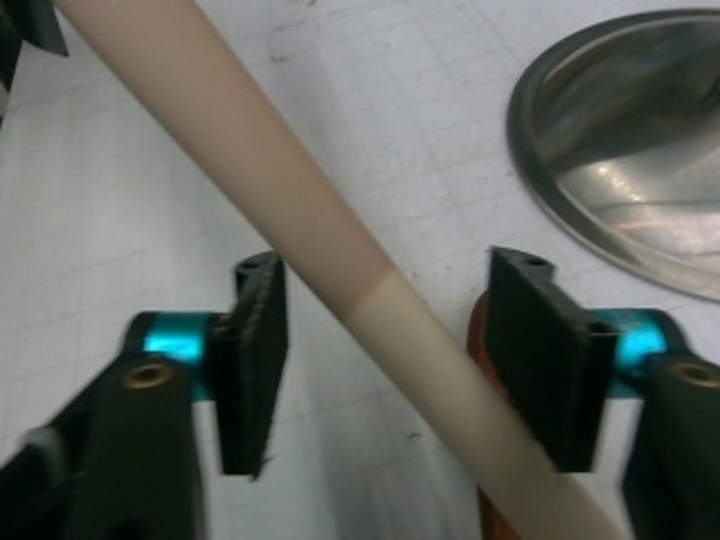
Please give distance of the spot at pixel (437, 167) from the spot at pixel (682, 320). Measure in centimeters. 9.5 cm.
How much distance separates the camera from the spot at pixel (595, 370) (centimeters)? 6.8 cm.
What margin of depth does the spot at pixel (331, 473) have over the spot at pixel (689, 372) (centimeters)? 6.9 cm.
